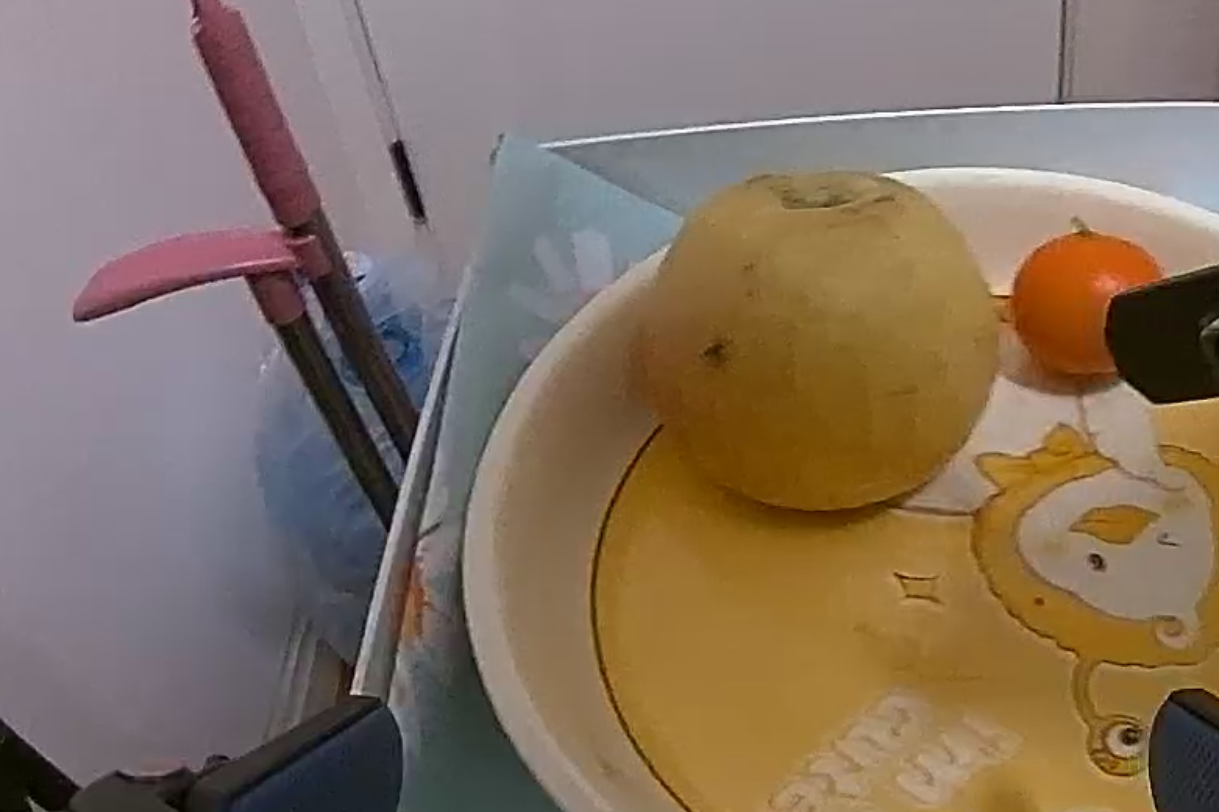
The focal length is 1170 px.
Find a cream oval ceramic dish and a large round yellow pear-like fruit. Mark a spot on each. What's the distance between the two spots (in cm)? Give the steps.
Cream oval ceramic dish: pixel (863, 742), depth ≈ 21.1 cm
Large round yellow pear-like fruit: pixel (820, 327), depth ≈ 21.4 cm
Difference in the image plane ≈ 7.7 cm
Depth difference = 21.4 − 21.1 = 0.3 cm
Total distance = √(difference in the image plane² + depth difference²) = √(7.7² + 0.3²) = 7.7 cm
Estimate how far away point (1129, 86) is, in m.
1.245
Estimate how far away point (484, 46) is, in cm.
118.9
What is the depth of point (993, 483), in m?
0.253
